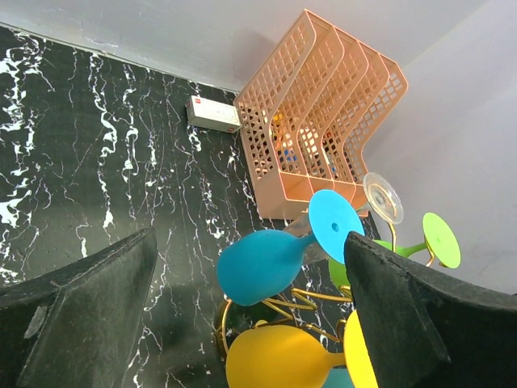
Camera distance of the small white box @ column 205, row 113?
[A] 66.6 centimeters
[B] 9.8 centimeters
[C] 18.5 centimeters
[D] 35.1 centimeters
[A] 66.6 centimeters
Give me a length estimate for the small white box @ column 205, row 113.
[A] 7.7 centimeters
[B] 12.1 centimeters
[B] 12.1 centimeters
